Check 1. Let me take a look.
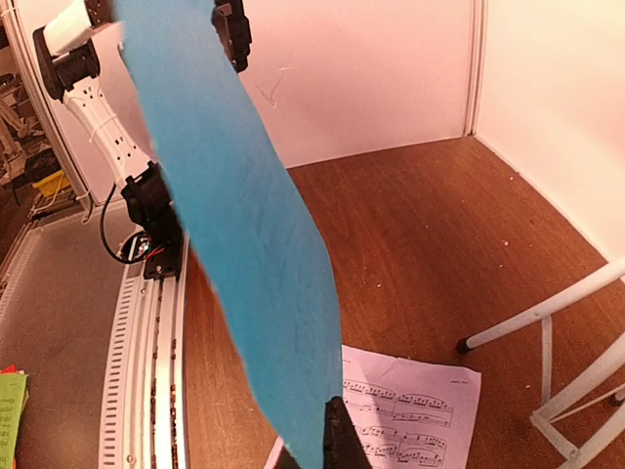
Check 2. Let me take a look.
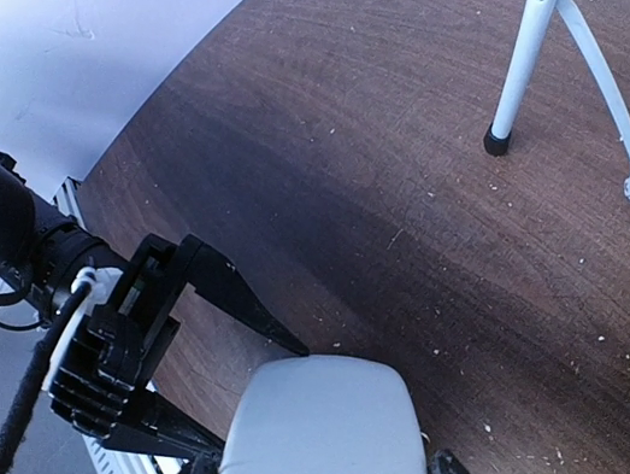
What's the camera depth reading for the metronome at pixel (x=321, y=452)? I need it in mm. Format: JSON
{"value_mm": 84}
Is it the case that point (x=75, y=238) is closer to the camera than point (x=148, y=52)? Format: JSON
{"value": true}
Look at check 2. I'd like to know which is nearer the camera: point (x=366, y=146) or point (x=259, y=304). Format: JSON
{"value": "point (x=259, y=304)"}
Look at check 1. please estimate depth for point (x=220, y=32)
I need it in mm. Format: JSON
{"value_mm": 197}
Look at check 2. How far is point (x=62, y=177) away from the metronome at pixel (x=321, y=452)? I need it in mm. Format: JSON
{"value_mm": 718}
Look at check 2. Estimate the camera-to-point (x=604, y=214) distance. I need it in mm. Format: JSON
{"value_mm": 231}
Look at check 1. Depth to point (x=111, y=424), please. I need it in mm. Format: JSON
{"value_mm": 325}
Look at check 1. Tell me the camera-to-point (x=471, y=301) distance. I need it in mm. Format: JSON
{"value_mm": 427}
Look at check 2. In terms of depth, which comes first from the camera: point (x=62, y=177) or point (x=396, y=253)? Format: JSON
{"value": "point (x=396, y=253)"}
